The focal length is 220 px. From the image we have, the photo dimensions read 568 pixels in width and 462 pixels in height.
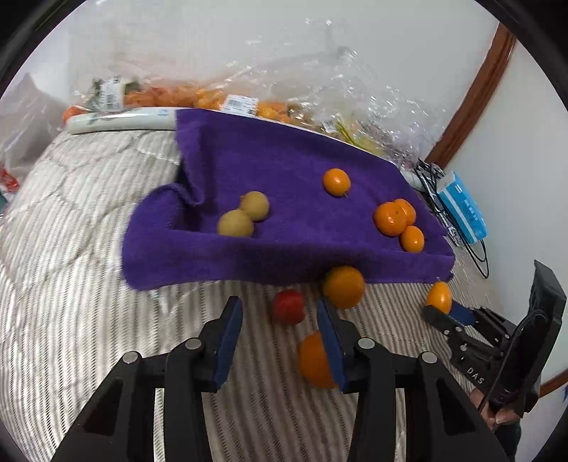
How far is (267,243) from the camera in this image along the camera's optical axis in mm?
140

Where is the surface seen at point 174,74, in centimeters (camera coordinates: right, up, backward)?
(-18.1, 29.2, -25.1)

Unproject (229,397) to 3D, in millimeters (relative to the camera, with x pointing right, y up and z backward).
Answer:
(-31, -92, -107)

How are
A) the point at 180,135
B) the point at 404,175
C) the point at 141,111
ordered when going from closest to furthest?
the point at 180,135
the point at 141,111
the point at 404,175

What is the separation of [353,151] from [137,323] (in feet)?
1.16

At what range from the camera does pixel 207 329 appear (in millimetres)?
86

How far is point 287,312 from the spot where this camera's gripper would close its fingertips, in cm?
1.1

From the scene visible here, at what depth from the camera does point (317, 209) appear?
0.23m

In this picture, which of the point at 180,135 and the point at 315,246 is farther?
the point at 180,135

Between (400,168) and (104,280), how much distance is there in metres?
0.45

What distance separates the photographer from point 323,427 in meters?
0.11

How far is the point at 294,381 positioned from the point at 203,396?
6.0 cm

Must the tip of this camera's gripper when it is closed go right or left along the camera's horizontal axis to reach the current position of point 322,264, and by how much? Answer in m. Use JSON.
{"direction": "right", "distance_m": 0.031}

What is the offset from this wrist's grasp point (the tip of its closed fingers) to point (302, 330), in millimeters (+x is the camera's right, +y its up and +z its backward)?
(16, -27, -21)

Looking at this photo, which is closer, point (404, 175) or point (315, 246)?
point (315, 246)

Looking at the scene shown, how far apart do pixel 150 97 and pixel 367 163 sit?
372mm

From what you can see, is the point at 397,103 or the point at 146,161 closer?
the point at 146,161

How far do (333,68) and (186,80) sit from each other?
0.27m

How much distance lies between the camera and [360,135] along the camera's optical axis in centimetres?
33.2

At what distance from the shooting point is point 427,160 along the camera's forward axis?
59.3 cm

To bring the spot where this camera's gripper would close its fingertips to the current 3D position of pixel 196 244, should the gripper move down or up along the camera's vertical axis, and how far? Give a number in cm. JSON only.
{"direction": "up", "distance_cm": 3.6}

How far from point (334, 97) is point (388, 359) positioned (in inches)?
16.49

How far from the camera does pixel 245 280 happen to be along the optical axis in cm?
15.8

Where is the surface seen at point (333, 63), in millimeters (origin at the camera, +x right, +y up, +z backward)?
(102, 350, -298)

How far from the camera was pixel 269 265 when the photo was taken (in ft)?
0.49

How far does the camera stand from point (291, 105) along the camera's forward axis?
33.5 centimetres

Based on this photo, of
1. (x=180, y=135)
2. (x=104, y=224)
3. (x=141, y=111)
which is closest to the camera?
(x=104, y=224)
